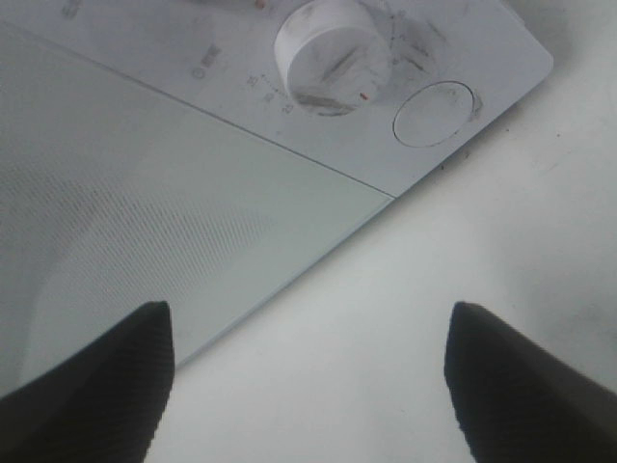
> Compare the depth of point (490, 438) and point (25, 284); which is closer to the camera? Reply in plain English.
It looks like point (490, 438) is nearer.
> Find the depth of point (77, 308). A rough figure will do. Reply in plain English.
Looks like 27 centimeters.
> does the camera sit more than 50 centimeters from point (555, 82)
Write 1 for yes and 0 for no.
0
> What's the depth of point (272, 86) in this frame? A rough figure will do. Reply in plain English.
Roughly 18 centimeters from the viewpoint.
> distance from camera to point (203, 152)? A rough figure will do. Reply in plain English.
About 20 centimeters from the camera.
